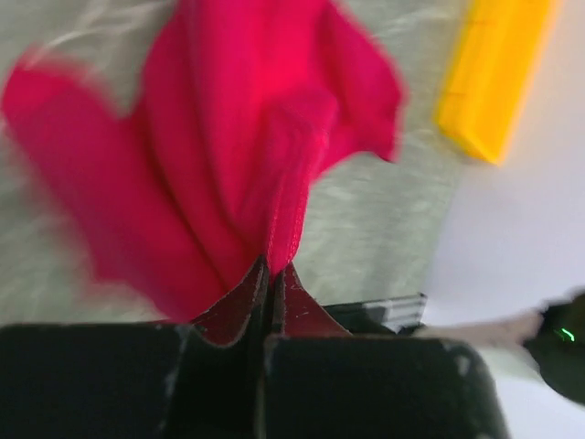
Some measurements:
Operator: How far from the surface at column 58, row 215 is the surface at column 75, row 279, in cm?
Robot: My estimate is 5.6 centimeters.
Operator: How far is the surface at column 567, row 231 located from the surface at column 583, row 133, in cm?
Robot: Around 19.2 centimeters, point to point.
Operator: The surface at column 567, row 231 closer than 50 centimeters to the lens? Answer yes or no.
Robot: No
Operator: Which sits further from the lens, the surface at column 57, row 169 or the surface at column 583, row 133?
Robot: The surface at column 583, row 133 is deeper.
